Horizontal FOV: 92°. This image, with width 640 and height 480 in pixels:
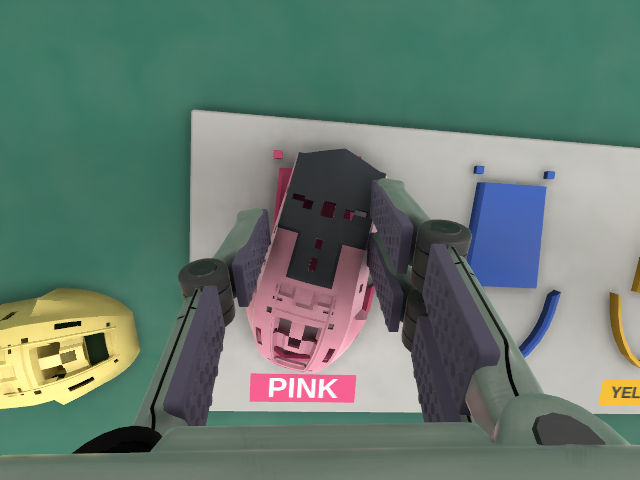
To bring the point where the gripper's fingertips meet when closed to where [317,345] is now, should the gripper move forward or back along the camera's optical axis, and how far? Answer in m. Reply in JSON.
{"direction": "forward", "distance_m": 0.019}

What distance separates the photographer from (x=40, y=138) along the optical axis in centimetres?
18.4

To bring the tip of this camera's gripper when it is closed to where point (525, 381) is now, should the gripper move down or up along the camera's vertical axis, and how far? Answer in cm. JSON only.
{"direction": "down", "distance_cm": 2.2}

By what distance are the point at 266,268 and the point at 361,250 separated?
0.150 ft

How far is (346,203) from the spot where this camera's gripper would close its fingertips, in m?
0.028

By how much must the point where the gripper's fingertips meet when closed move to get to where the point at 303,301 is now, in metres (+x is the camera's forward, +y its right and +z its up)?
(0.013, -0.008, -0.027)

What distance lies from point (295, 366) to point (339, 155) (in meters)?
0.114

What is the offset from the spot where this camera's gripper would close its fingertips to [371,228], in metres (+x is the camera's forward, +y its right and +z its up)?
(0.021, 0.025, 0.007)

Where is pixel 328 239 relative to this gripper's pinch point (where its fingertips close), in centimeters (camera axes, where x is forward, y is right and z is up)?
(1.1, 0.4, 0.2)

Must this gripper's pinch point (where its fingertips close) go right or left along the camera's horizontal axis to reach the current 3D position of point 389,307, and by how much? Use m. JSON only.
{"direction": "right", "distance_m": 0.025}

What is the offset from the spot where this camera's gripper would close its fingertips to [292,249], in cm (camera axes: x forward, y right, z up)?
(1.3, -1.3, -0.3)

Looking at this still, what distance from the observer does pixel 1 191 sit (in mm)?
187

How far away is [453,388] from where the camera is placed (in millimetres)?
61

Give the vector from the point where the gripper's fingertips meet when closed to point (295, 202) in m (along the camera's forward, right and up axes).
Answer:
(0.018, -0.012, 0.019)

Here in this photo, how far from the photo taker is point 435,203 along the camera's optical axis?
0.196 metres

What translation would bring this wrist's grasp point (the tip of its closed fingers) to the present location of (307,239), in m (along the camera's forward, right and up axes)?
(0.011, -0.006, 0.002)

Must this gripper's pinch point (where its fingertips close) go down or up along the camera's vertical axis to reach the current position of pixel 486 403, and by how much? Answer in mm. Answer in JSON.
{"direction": "down", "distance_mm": 25}

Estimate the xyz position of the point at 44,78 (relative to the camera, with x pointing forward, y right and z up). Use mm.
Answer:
(181, -161, 95)

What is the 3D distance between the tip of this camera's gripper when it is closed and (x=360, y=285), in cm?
4.6

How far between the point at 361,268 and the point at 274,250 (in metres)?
0.042
